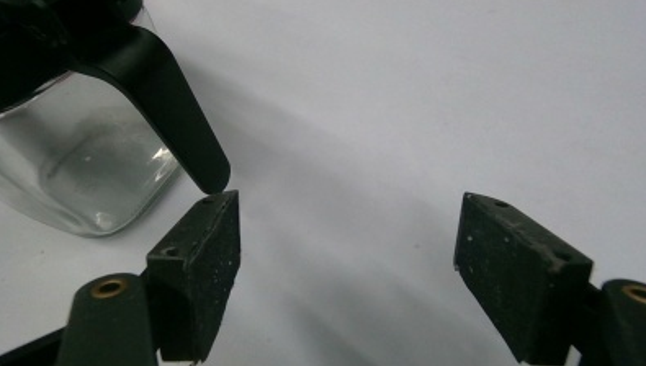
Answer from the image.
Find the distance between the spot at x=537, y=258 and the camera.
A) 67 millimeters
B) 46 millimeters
A
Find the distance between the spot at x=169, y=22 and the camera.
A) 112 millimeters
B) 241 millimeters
B
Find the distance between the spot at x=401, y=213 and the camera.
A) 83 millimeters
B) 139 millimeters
B
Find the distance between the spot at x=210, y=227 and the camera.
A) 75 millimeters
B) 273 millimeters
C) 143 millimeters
A
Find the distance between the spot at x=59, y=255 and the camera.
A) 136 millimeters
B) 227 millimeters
A
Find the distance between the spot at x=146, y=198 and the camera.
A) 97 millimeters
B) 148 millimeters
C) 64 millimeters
B
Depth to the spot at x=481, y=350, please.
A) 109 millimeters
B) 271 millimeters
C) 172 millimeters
A
